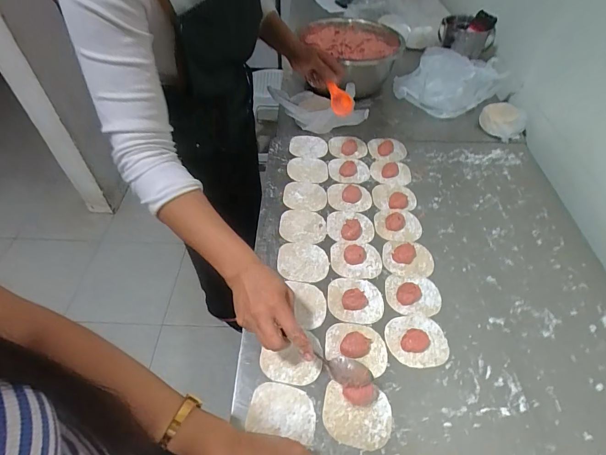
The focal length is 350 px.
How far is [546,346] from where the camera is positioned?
0.520 metres

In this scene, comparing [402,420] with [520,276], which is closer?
[402,420]

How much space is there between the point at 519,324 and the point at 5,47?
1.695 metres

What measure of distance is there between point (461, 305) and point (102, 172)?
1.507m

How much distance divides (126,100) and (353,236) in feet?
1.338

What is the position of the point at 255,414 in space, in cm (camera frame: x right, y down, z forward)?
(-6.1, 24.1, 45.5)

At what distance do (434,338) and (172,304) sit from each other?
117.4 cm

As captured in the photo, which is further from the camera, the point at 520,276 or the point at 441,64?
the point at 441,64

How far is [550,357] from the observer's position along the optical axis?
50.9cm

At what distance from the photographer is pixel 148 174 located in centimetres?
47.4

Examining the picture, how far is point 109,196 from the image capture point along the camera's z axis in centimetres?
163.9

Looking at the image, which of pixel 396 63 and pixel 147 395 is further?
pixel 396 63

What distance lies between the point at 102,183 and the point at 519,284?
1629mm

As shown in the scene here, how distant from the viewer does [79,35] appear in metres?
0.446

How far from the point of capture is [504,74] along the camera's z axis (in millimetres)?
880

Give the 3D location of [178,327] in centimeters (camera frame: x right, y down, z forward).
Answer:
(-48.7, 39.0, 138.4)

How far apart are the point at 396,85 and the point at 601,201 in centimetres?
54.4

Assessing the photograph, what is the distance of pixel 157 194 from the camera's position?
1.586 ft

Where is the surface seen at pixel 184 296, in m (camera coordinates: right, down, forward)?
(-0.488, 0.282, 1.455)

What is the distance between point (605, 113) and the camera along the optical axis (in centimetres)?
66.8

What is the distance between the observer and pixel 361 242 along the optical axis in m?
0.631

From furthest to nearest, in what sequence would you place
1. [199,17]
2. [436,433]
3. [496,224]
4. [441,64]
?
[441,64], [496,224], [199,17], [436,433]

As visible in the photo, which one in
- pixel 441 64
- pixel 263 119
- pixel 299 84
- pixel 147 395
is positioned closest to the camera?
pixel 147 395
